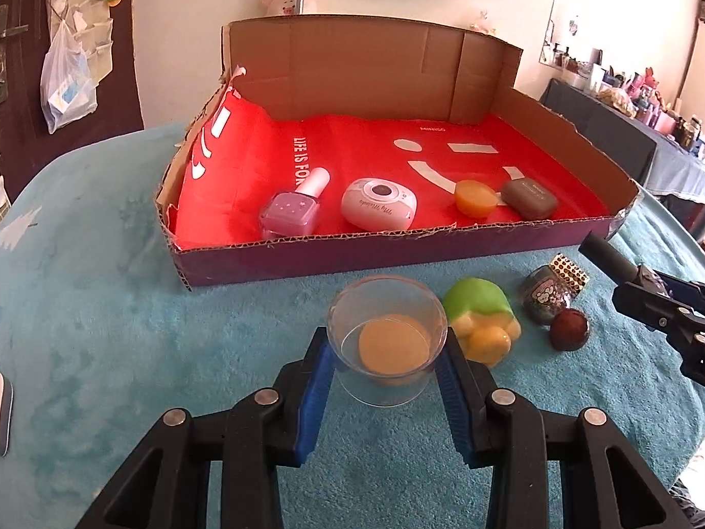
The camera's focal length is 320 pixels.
Q: How broad is the orange soap at [477, 201], in cm? Reply in plain English.
A: About 3.6 centimetres.
Q: So how far away from us is the orange soap at [477, 201] in this picture, in cm? Reply in plain English.
A: It's about 23.7 centimetres away.
Q: Depth to the pink nail-polish bottle at [289, 214], please. Measure in cm. Reply in plain English.
A: 19.3 centimetres from the camera.
